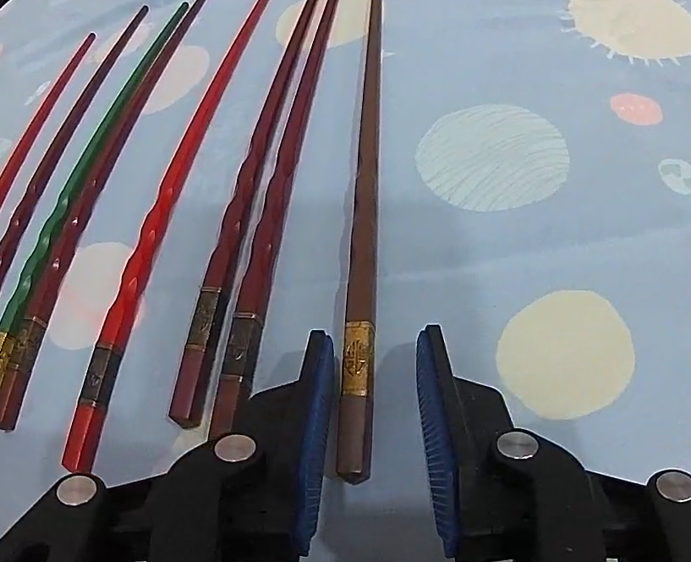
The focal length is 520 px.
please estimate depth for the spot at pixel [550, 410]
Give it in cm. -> Approx. 11.8 cm.
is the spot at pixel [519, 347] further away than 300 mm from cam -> No.
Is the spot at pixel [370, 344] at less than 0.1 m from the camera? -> No.
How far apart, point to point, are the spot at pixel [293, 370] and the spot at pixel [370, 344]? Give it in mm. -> Approx. 22 mm.
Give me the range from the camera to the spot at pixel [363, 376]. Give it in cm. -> Approx. 13.0 cm.
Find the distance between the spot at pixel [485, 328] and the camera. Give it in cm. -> Approx. 13.3 cm.
